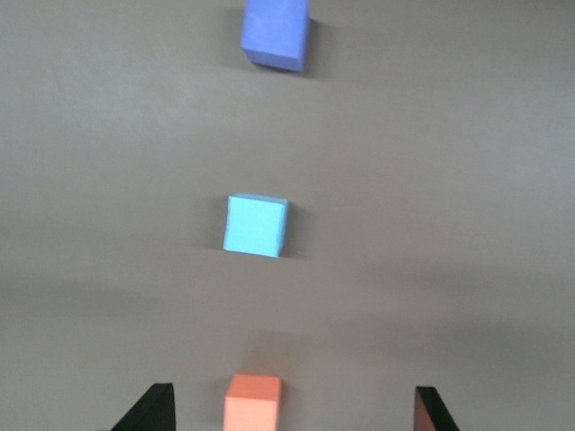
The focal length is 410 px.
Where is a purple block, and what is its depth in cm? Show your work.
Pixel: (274, 30)
Opposite edges: (243, 27), (307, 33)
Size in the image = sqrt((307 - 243)^2 + (33 - 27)^2) = 64 px
Real size ≈ 6.5 cm
Distance = focal length * real size / size in the image = 410 * 6.5 / 64 = 41.6 cm
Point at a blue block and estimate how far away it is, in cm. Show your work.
Pixel: (255, 224)
Opposite edges: (252, 254), (259, 195)
Size in the image = sqrt((259 - 252)^2 + (254 - 195)^2) = 59 px
Real size ≈ 6.6 cm
Distance = focal length * real size / size in the image = 410 * 6.6 / 59 = 45.9 cm
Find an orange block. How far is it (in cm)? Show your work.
Pixel: (251, 409)
Opposite edges: (224, 408), (279, 412)
Size in the image = sqrt((279 - 224)^2 + (412 - 408)^2) = 55 px
Real size ≈ 6.7 cm
Distance = focal length * real size / size in the image = 410 * 6.7 / 55 = 49.9 cm
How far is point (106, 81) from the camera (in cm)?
47.4
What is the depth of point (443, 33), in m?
0.471
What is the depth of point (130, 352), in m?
0.540
